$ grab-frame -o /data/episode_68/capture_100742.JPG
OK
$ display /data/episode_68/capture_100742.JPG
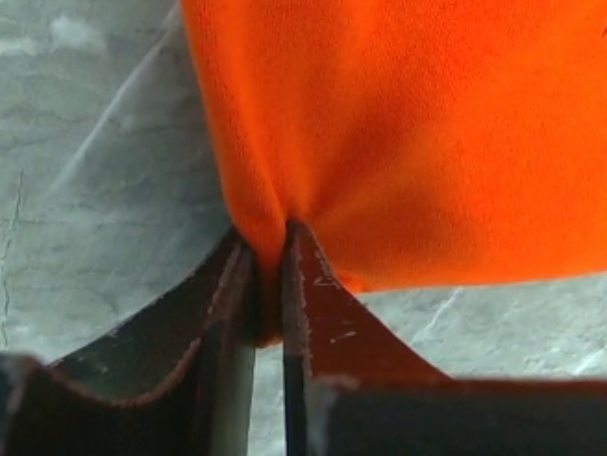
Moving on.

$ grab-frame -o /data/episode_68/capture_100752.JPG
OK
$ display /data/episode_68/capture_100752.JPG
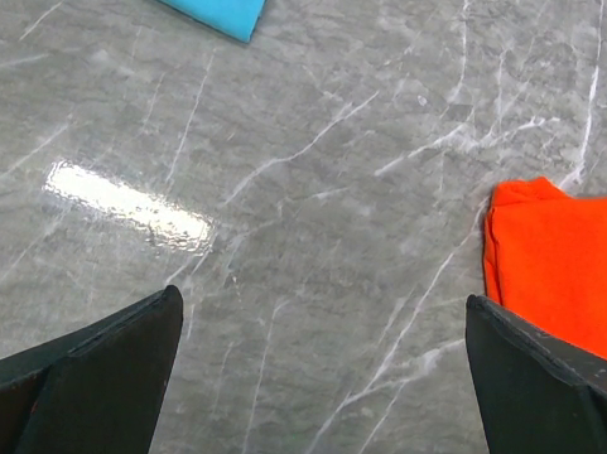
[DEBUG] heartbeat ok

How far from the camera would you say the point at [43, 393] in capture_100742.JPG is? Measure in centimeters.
3.5

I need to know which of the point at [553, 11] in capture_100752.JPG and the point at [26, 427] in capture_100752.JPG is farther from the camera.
point at [553, 11] in capture_100752.JPG

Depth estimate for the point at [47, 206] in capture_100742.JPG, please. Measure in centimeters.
13.3

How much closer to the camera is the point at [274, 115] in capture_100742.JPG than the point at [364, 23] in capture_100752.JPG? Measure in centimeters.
20.8

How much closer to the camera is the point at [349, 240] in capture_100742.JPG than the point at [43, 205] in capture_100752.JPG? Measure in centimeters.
11.9

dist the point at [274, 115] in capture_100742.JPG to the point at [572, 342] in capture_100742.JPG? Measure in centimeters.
13.7

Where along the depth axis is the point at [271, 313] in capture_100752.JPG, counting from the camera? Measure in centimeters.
30.2

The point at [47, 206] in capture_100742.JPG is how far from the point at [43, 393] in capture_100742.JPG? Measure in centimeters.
10.5

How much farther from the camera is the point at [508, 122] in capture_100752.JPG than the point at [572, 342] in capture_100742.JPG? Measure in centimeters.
14.1

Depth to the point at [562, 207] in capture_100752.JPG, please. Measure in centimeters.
34.5

